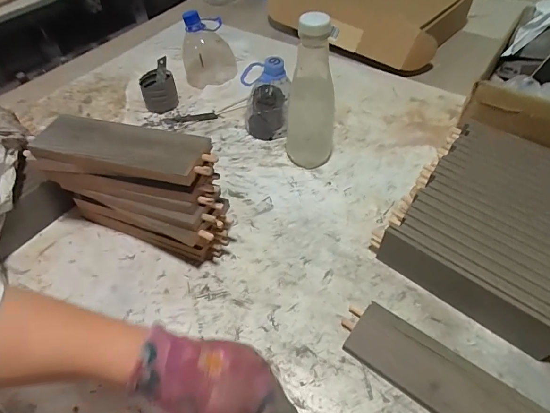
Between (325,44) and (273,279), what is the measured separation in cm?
30.6

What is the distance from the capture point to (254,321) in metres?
0.430

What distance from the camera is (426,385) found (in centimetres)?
36.6

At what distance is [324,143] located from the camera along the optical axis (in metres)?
0.557

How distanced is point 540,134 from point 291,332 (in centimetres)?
44.3

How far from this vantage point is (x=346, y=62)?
76.1 cm

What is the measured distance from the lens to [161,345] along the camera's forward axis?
11.07 inches

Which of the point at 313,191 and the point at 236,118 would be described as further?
the point at 236,118

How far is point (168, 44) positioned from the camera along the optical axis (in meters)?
0.855

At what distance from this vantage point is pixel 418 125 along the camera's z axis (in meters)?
0.639

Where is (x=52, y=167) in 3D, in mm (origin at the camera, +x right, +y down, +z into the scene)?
(-269, -47, 435)

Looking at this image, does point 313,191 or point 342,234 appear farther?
point 313,191

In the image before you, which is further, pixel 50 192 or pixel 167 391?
pixel 50 192

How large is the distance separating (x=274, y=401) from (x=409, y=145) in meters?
0.480

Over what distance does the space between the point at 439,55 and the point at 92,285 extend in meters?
0.794

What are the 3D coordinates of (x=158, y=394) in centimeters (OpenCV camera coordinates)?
(-8.6, 13.8, 26.5)

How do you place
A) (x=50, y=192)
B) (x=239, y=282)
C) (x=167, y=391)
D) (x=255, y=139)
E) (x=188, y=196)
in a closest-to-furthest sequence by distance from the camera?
(x=167, y=391)
(x=188, y=196)
(x=239, y=282)
(x=50, y=192)
(x=255, y=139)

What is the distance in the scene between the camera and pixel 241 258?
0.490 meters

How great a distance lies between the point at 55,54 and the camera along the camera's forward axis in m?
2.004

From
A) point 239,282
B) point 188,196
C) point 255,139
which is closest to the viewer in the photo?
point 188,196

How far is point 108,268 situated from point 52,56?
200.5 centimetres

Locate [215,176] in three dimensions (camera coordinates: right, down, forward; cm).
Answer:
(-7.1, -3.5, 42.4)

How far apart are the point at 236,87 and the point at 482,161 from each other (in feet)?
1.504
